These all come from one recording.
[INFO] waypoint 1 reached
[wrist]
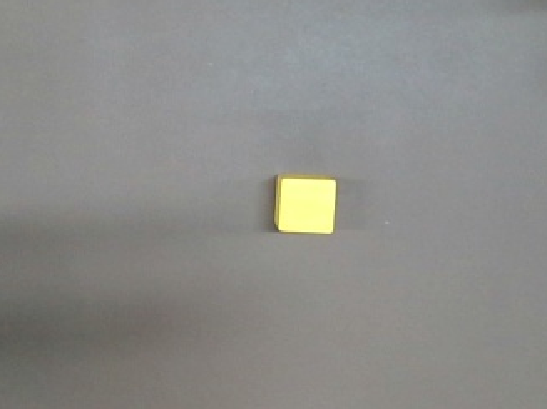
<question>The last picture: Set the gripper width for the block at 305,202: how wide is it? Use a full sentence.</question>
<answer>The breadth of the block at 305,202 is about 2.2in.</answer>
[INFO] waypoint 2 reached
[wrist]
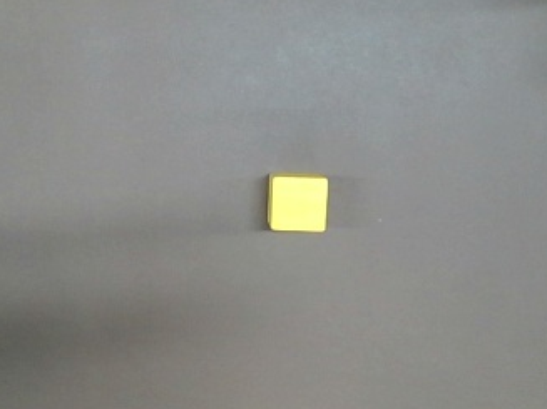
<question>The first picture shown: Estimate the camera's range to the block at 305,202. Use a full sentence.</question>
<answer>The distance between the lens and the block at 305,202 is 23.2in.</answer>
